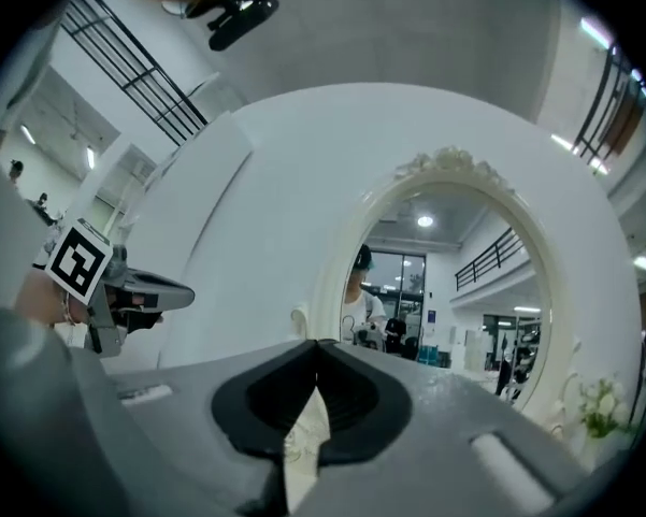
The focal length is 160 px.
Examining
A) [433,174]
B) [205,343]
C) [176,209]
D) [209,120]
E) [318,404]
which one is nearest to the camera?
[318,404]

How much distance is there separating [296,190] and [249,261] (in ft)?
0.88

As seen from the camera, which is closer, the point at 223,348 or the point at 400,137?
the point at 223,348

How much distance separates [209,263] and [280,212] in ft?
1.02

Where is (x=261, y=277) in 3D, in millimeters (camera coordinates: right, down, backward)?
(-159, 51, -403)

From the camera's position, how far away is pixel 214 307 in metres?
0.41

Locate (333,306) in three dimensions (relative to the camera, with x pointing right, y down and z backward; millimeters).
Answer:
(19, 83, -270)

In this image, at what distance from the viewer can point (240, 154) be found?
0.70 m

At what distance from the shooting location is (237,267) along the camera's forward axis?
0.44m

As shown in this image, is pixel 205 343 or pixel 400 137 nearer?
pixel 205 343

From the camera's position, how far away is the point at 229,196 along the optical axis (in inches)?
24.74

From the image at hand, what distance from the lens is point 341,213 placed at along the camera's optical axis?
1.339ft

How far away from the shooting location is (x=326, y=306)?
27.3 centimetres

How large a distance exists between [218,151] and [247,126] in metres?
0.75

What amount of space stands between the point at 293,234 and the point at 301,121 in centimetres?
78.2

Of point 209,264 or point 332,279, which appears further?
point 209,264

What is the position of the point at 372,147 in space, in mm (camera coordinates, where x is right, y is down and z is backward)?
(173, -381, -484)

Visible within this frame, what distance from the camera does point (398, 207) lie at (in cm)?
35.6

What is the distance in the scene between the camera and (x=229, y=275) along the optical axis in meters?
0.44

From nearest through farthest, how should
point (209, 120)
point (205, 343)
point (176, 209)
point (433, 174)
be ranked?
point (433, 174), point (205, 343), point (176, 209), point (209, 120)

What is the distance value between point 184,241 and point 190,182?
0.784 feet

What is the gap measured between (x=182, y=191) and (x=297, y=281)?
1.892 ft

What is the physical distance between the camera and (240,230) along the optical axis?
1.658ft
